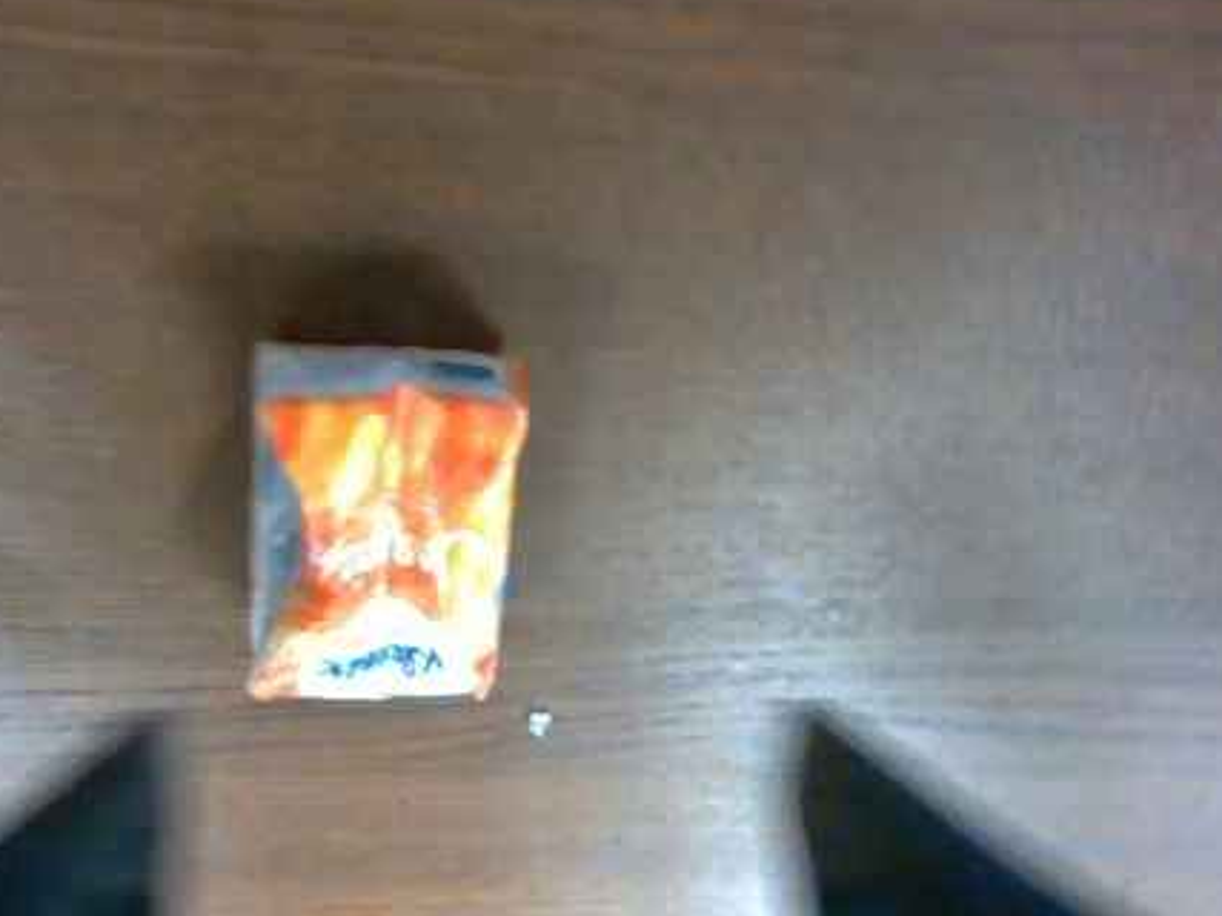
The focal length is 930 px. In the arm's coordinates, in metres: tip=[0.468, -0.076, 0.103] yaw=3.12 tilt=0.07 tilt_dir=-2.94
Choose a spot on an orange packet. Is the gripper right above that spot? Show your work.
Orange packet: at (390, 425)
Where the gripper would land: (451, 421)
Offset right in the picture ≈ -0.011 m
Offset up in the picture ≈ 0.000 m
Picture right, in the arm's axes = (cos(yaw), sin(yaw)) = (cos(3.12), sin(3.12)) = (-1.000, 0.022)
Picture up, in the arm's axes = (-sin(yaw), cos(yaw)) = (-0.022, -1.000)
Move = offset right × picture right + offset up × picture up = -0.011 × (-1.000, 0.022) + 0.000 × (-0.022, -1.000) = (0.011, 0.000) m
Target = tip + move = (0.468, -0.076) + (0.011, 0.000) = (0.479, -0.076) m
Distance to move = √(0.011² + 0.000²) = 0.011 m
Lined up (within 0.02 m)? 0.011 < 0.02, so yes
